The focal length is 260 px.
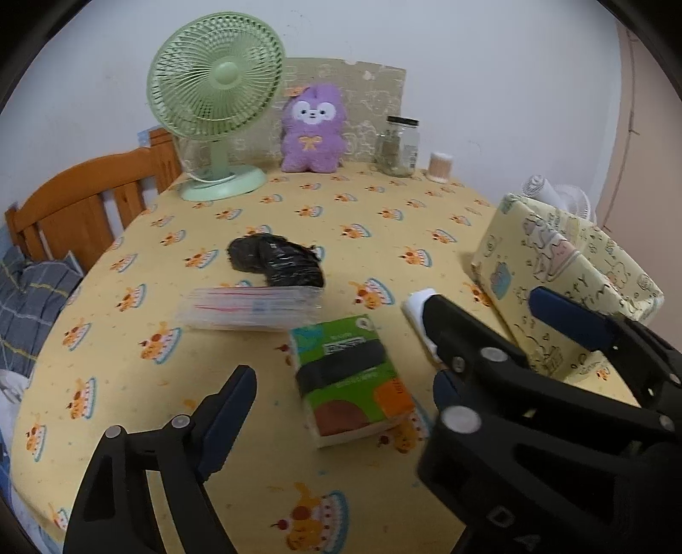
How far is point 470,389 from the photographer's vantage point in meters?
0.06

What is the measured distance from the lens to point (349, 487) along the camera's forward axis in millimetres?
110

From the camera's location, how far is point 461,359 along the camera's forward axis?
0.07 m

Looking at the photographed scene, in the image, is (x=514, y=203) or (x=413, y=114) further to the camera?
(x=413, y=114)

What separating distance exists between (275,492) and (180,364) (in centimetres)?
10.8

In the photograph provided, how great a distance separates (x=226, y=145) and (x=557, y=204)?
0.86m

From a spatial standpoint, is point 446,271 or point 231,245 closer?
point 231,245

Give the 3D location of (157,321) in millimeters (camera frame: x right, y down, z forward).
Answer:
(-156, 19, 180)

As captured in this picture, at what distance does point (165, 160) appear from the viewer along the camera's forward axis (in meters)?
0.47

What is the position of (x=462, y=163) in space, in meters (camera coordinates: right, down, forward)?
(0.347, -0.394, 0.637)

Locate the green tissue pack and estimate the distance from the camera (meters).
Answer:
[351,379], 0.134 meters

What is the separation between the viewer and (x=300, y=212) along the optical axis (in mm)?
346

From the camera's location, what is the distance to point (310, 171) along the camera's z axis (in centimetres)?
51.7

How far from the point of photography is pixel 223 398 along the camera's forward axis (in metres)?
0.08

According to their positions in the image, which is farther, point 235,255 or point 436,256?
point 436,256

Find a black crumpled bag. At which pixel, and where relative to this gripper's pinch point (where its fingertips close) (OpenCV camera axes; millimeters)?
[277,260], offset (-53, -65, 75)

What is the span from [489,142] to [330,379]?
0.81 meters

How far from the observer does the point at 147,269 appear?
229 mm

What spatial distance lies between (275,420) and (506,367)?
12.4 centimetres
